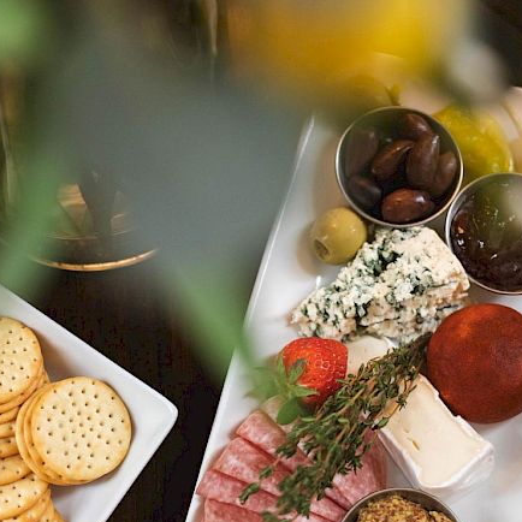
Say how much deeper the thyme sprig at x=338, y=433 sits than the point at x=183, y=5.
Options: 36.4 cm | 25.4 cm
25.4 cm
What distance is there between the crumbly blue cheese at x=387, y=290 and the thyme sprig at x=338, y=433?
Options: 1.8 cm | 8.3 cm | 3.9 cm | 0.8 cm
8.3 cm
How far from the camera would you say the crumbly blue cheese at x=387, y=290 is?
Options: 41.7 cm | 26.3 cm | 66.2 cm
66.2 cm
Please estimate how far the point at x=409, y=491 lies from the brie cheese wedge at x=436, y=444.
2.7 cm
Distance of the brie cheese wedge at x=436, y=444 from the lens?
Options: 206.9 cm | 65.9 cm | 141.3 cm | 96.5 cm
65.9 cm
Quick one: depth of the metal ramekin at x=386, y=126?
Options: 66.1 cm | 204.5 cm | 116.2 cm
66.1 cm
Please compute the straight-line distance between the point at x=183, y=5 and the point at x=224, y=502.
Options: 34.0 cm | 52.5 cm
34.0 cm
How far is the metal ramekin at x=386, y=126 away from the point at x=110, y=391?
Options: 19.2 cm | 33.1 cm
19.2 cm
